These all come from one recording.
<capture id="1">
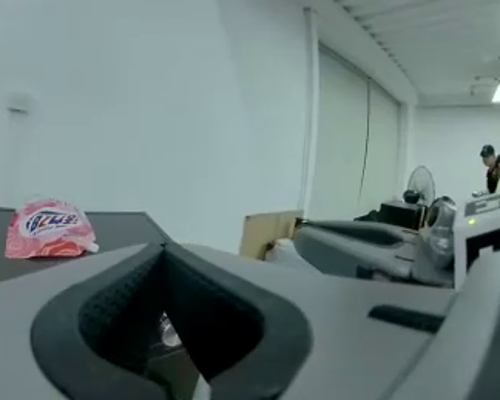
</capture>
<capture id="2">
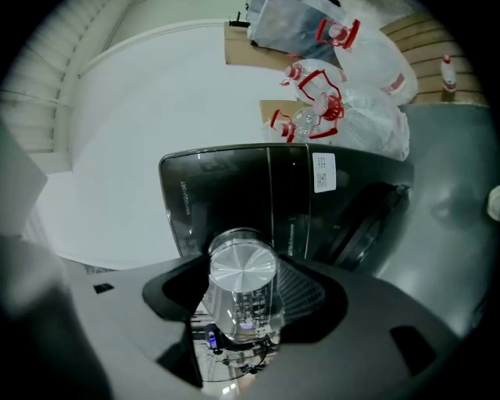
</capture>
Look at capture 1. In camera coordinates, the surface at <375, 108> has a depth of 327.5 centimeters.
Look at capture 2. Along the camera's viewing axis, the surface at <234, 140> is 76.8 centimeters out.
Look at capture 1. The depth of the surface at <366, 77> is 297.6 centimeters.
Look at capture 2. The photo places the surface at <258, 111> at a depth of 73.2 centimeters.
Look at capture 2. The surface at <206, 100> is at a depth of 65.2 centimeters.
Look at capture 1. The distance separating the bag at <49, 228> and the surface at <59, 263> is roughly 11.1 centimeters.
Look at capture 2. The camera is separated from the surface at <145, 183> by 71.5 centimeters.
